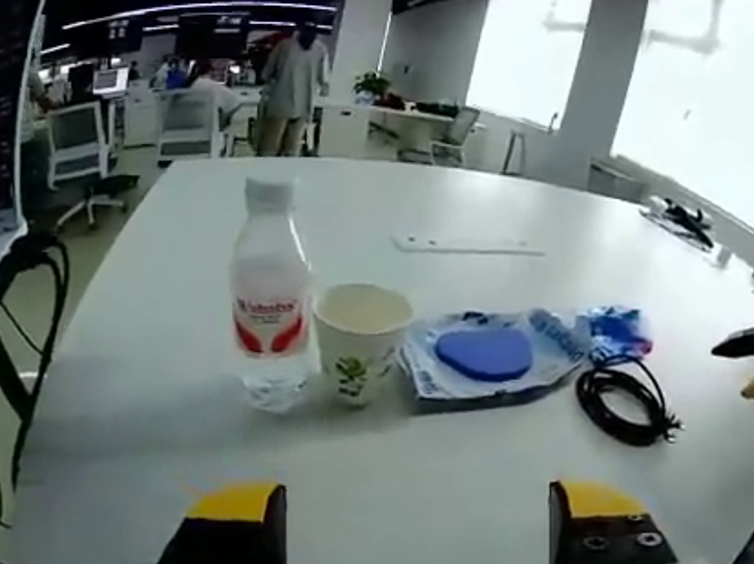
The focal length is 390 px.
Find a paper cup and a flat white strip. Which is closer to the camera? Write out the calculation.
Paper cup: pixel (358, 340), depth ≈ 26.3 cm
Flat white strip: pixel (457, 247), depth ≈ 62.4 cm
Depths: 26.3 < 62.4
Answer: paper cup
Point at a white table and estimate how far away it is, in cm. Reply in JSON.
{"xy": [426, 221], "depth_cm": 69.8}
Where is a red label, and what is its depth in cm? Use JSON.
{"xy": [271, 313], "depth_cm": 22.8}
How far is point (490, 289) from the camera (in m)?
0.525
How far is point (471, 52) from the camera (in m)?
4.003
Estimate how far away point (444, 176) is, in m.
1.054
